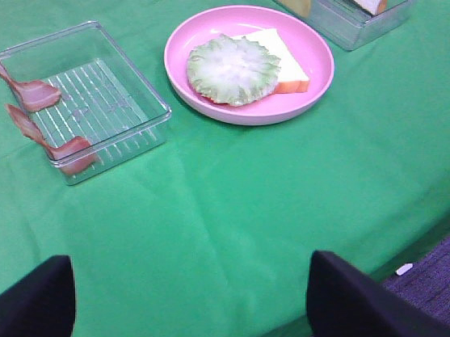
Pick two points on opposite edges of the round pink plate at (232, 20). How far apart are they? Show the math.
True size ≈ 20.7 cm
Edges: (165, 65), (334, 65)
Size in pixels = 334 - 165 = 169 px
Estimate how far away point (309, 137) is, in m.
0.46
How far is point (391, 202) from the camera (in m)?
0.41
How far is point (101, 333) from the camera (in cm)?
33.3
